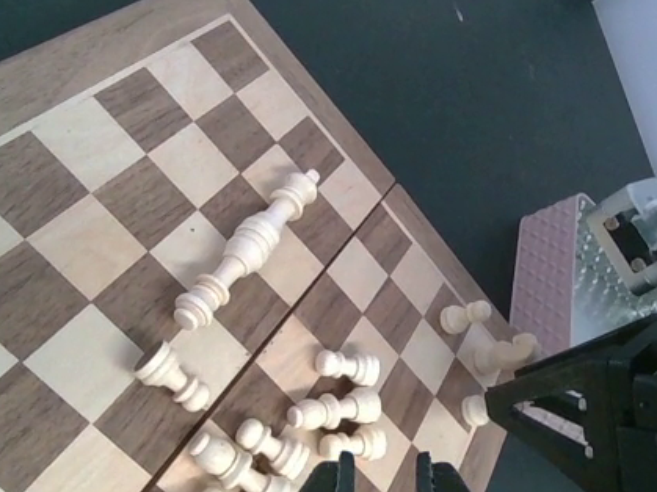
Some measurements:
For this image, is point column 325, row 129 less than 20 cm away from the camera? Write 1 for yes and 0 for no.
0
Depth order question: does point column 0, row 85 come after point column 256, row 195 going away from the camera? Write 1 for yes and 0 for no.
0
How far from the camera would you say point column 276, row 72 is? Reply in plain English.
Around 32.3 cm.
Please tell me whether point column 595, row 264 or point column 577, row 467 is farther from the camera. Reply in plain English.
I'd go with point column 595, row 264.
What distance is point column 275, row 210 from the camera at? Reply in plain English.
Roughly 27.2 cm.
Judging from the image, how far is point column 276, row 72 from point column 325, row 129? Reply in plain English.
Somewhere around 3.7 cm.
